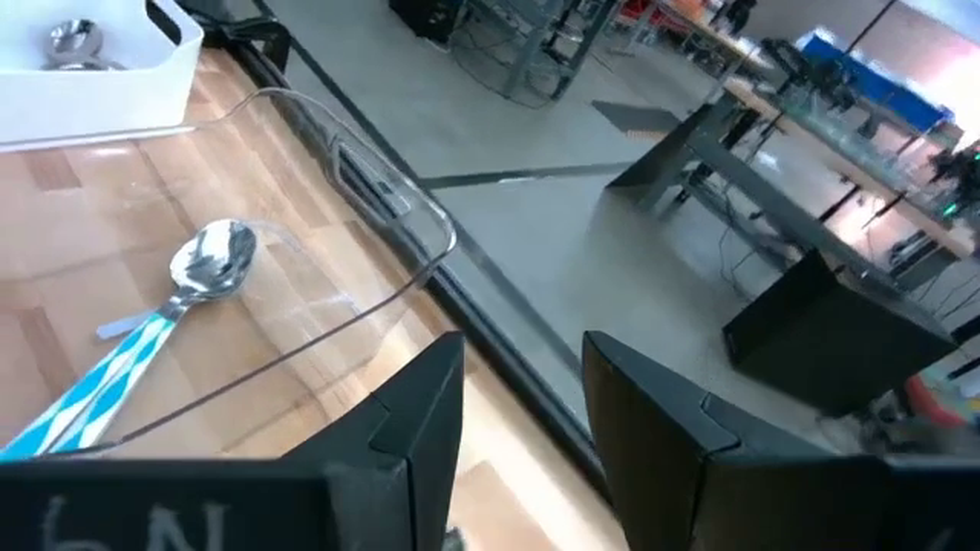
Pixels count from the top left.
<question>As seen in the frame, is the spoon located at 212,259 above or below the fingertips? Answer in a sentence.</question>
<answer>In the frame, the spoon located at 212,259 is above the fingertips.</answer>
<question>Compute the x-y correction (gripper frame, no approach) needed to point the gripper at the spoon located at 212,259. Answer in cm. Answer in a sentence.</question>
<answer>In the gripper's frame, pointing the fingers straight at the spoon located at 212,259 calls for a shift of 18.4 cm left and 4.7 cm down.</answer>
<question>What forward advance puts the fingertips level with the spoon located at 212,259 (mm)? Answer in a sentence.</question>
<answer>The axial distance from the jaws to the spoon located at 212,259 is 198 mm.</answer>
